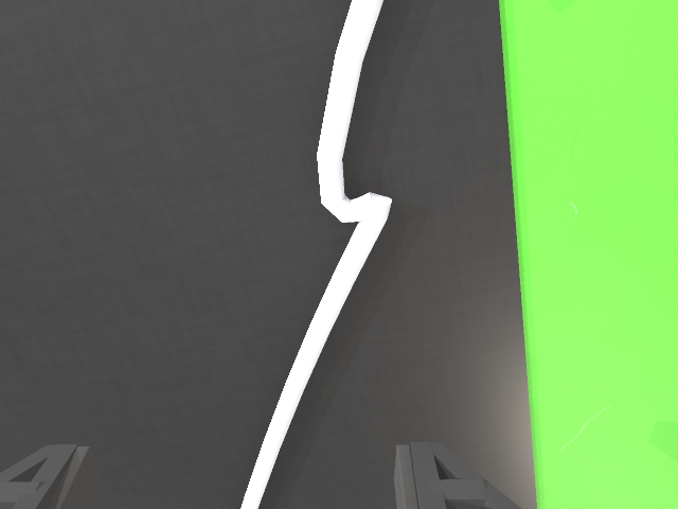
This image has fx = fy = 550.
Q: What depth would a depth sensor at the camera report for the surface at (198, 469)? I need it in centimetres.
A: The distance between the lens and the surface at (198, 469) is 19.0 cm.
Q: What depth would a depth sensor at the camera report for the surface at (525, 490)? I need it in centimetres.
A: The distance between the lens and the surface at (525, 490) is 18.7 cm.
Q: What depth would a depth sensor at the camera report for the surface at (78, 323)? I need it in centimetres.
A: The distance between the lens and the surface at (78, 323) is 15.9 cm.
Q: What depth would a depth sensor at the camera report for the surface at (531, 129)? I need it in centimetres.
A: The distance between the lens and the surface at (531, 129) is 12.6 cm.
